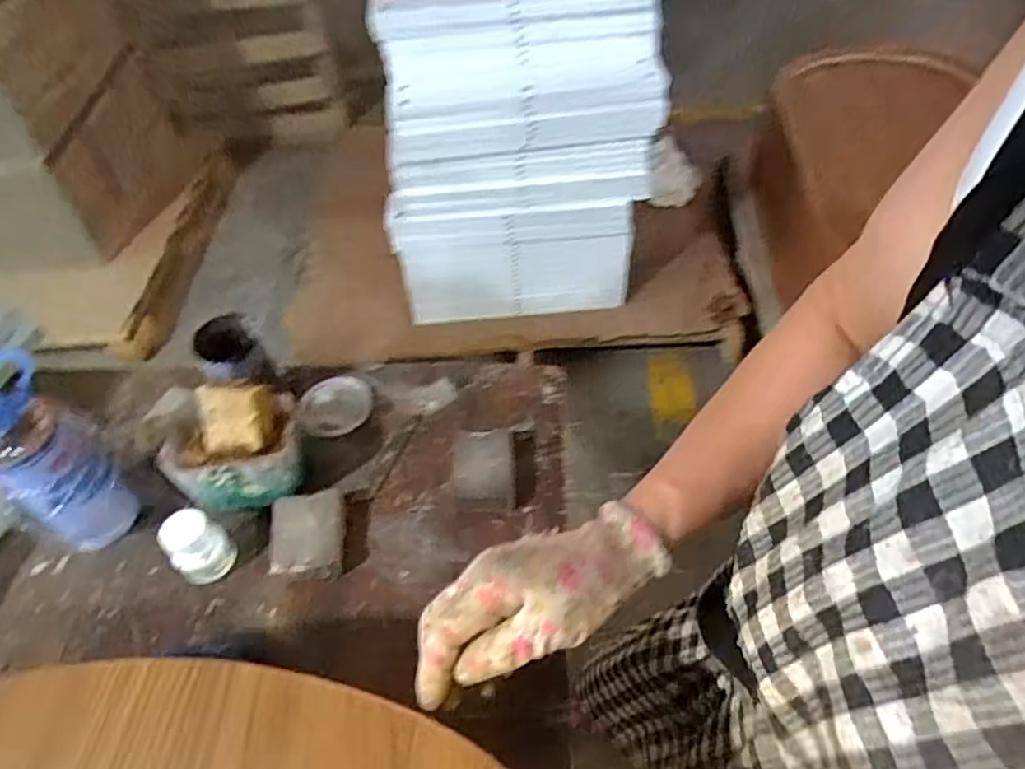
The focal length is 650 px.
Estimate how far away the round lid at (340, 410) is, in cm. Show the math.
Opposite edges: (297, 406), (374, 405)
Actual size: about 7.3 cm
Size in pixels = sqrt((374 - 297)^2 + (406 - 405)^2) = 77 px
Distance from the camera = focal length * actual size / size in pixels = 650 * 7.3 / 77 = 61.6 cm
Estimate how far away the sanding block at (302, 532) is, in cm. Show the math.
Opposite edges: (326, 489), (326, 578)
Actual size: about 7.1 cm
Size in pixels = 578 - 489 = 89 px
Distance from the camera = focal length * actual size / size in pixels = 650 * 7.1 / 89 = 51.9 cm
